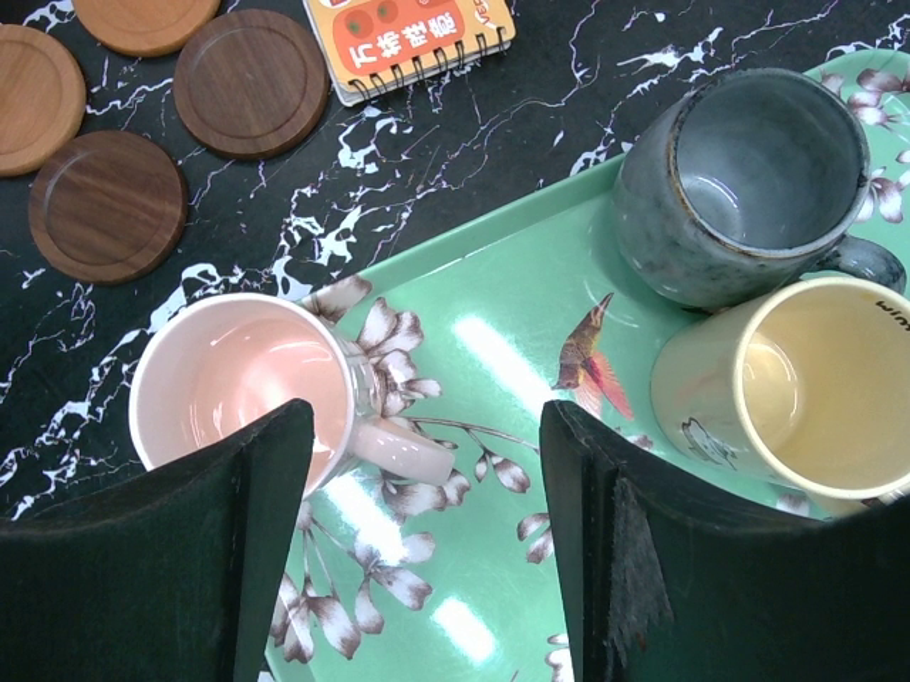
As viewed by the camera, the gripper fingers sit, relative to the notebook at (x=384, y=46), on the right.
In this picture, the tray at (x=415, y=581) is positioned, with respect to the off-white cup at (x=811, y=418), to the left.
Side of the grey mug at (x=741, y=191) the gripper is on (as seen in the image): left
In this shot, the vertical image direction of the tray at (x=415, y=581) with respect to the notebook at (x=384, y=46) is down.
The way the off-white cup at (x=811, y=418) must go, vertically in the frame, to land at the grey mug at (x=741, y=191) is up.
